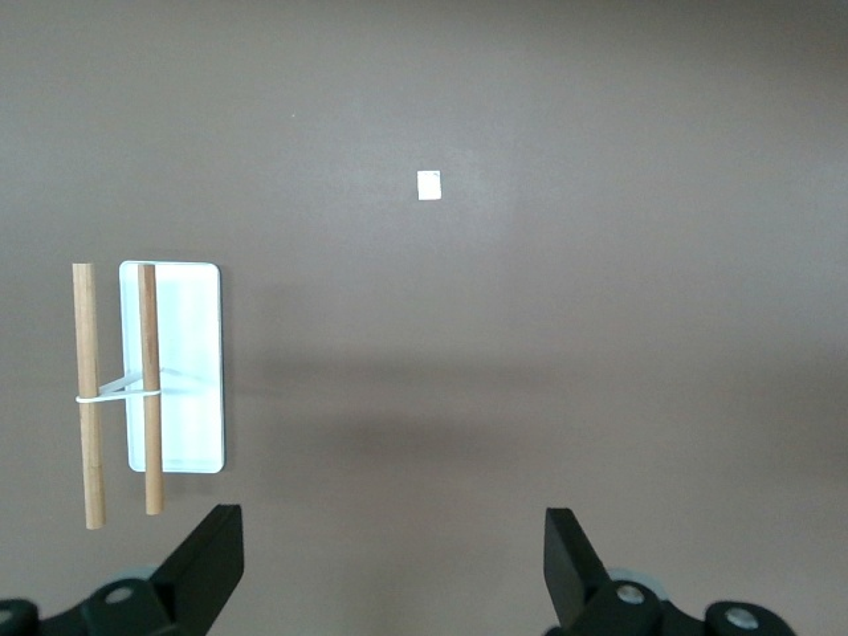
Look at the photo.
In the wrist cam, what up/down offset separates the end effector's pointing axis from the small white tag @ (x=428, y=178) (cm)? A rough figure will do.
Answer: up by 18
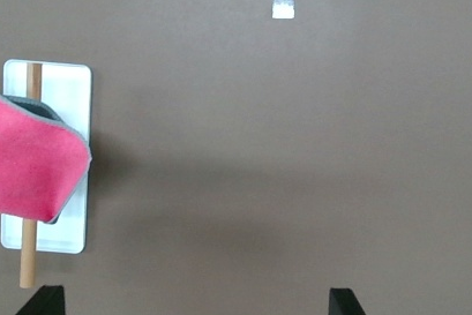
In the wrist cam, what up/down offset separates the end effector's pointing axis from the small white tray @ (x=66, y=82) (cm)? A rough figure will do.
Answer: up by 8
